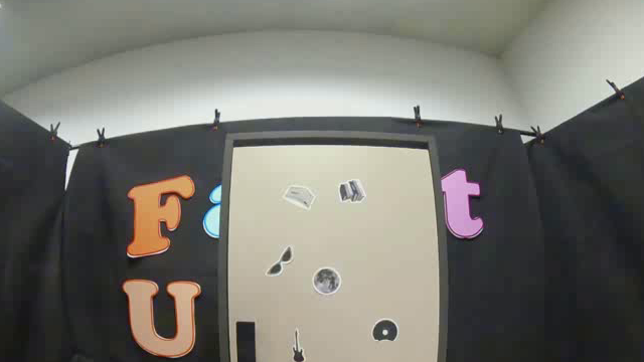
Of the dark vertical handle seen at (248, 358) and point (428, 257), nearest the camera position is the dark vertical handle seen at (248, 358).
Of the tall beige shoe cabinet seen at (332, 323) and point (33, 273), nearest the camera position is the tall beige shoe cabinet seen at (332, 323).
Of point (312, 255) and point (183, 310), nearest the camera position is point (312, 255).
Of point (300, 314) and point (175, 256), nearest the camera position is point (300, 314).
